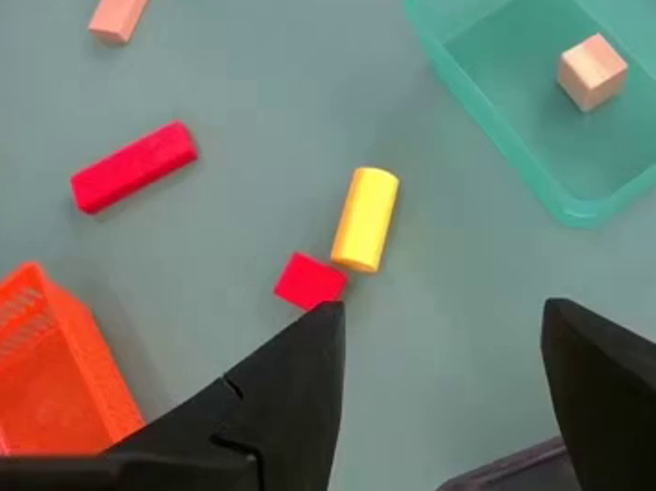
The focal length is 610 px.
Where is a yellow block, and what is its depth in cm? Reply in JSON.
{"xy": [357, 250], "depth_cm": 36.2}
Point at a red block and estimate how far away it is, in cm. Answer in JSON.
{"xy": [156, 154], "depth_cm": 42.8}
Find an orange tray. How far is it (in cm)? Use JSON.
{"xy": [4, 384], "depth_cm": 40.2}
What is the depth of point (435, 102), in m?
0.416
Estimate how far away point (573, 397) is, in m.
0.093
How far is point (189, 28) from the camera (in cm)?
47.7
